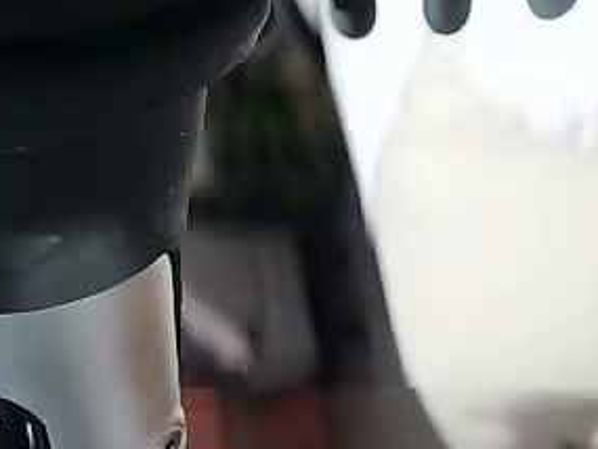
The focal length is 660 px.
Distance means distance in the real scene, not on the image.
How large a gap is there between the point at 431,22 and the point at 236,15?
0.132 meters

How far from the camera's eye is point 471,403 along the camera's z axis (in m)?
0.835

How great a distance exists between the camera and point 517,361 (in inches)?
27.50

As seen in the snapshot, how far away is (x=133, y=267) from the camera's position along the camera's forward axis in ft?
0.237

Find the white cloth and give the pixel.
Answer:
(592, 57)

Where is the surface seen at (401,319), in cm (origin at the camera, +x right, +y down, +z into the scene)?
(14.6, 13.2, 92.1)

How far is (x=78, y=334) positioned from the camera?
72 mm

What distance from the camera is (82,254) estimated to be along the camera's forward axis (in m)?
0.068

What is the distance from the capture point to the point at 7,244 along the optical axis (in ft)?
0.211

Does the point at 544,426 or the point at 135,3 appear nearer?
the point at 135,3

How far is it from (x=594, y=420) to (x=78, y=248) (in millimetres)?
860

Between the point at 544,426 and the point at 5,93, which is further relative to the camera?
the point at 544,426

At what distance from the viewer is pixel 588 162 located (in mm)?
514

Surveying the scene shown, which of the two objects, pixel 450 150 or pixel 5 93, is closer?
pixel 5 93

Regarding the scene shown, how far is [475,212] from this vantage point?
68.1cm

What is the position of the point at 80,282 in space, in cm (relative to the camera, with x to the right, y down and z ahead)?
(-2.2, 0.6, 6.9)

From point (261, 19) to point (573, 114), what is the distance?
0.506 m

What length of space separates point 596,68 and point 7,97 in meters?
0.483
